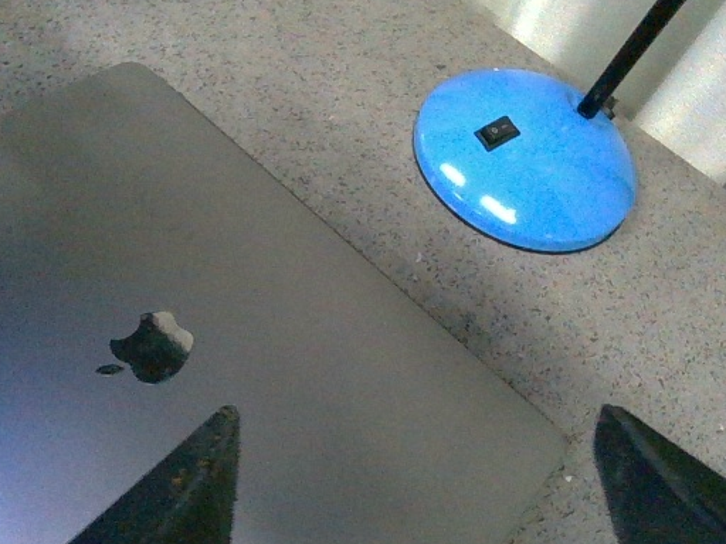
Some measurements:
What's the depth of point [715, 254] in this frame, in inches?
13.4 in.

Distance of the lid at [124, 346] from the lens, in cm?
23.0 cm.

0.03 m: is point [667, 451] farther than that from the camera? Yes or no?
Yes.

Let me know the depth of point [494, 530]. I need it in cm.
21.7 cm.

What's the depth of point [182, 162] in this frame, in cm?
29.0 cm.

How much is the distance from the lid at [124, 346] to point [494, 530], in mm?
166 mm.

